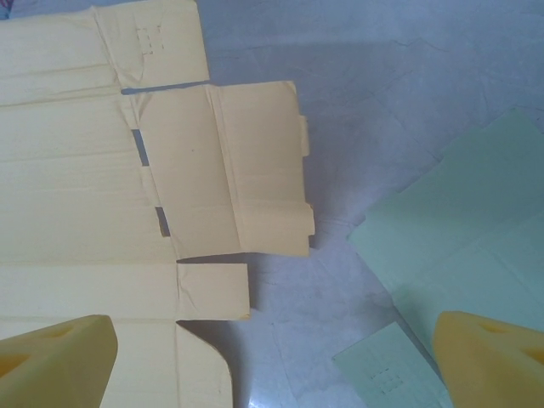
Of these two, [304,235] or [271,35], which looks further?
[271,35]

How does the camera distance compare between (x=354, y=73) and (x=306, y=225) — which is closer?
(x=306, y=225)

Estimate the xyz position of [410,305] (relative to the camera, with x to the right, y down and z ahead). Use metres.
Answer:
(0.071, 0.050, 0.165)

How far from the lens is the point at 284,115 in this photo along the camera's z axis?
0.154m

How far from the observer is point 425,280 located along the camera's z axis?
0.537ft

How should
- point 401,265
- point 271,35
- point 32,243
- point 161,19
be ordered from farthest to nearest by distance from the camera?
point 271,35 > point 32,243 > point 401,265 > point 161,19

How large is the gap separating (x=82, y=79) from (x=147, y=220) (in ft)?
0.263

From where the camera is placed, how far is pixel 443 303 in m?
0.158

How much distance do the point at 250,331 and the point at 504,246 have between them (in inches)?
5.75

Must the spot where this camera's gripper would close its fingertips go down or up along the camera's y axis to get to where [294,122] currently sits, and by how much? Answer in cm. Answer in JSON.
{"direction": "up", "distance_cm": 7.3}

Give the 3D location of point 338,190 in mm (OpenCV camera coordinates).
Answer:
(41, -8, 195)

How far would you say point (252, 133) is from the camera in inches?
6.36

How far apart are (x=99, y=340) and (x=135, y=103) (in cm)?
11.6

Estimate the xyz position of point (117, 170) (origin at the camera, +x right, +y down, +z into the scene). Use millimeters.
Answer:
(-82, -19, 182)

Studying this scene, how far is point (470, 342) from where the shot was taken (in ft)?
0.253

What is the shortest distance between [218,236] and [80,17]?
0.126 m

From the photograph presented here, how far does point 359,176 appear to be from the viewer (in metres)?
0.190

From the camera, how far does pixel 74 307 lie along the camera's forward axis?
0.228 meters

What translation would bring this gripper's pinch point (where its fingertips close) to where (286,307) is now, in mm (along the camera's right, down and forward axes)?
(10, 26, 107)

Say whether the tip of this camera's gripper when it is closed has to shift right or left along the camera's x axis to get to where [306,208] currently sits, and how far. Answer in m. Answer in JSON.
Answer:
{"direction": "right", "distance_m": 0.019}

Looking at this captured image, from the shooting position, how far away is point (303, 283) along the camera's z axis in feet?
0.645

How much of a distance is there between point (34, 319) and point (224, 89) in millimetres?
215

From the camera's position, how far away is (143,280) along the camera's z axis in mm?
213

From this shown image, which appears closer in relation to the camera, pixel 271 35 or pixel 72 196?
pixel 72 196

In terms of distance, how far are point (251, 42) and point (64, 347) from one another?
9.32 inches

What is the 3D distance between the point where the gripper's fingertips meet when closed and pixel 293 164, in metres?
0.091

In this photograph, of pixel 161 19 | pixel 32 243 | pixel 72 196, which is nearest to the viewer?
pixel 161 19
